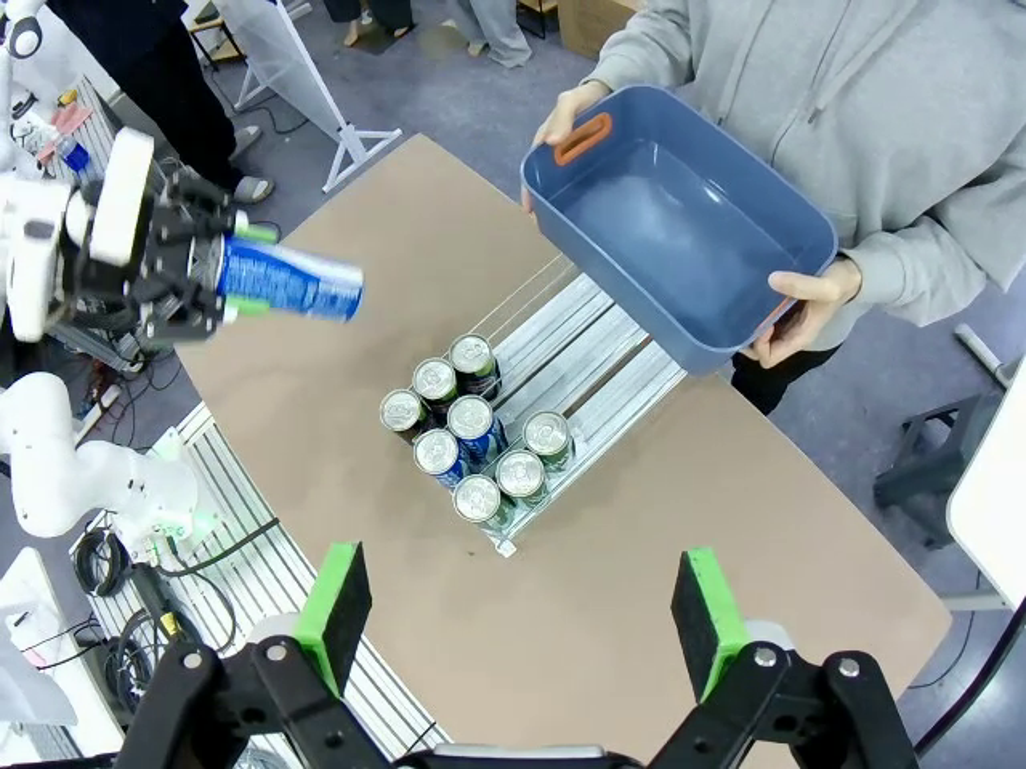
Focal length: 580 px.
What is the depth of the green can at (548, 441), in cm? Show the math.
Physical size ≈ 4.9 cm
Endpoints: (536, 454), (569, 423)
Size in the image = √((569 − 536)² + (454 − 423)²) = 45 px
Distance from the camera = focal length × physical size ÷ size in the image = 580 × 4.9 ÷ 45 = 63.2 cm
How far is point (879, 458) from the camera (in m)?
1.55
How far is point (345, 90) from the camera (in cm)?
227.9
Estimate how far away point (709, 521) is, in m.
0.70
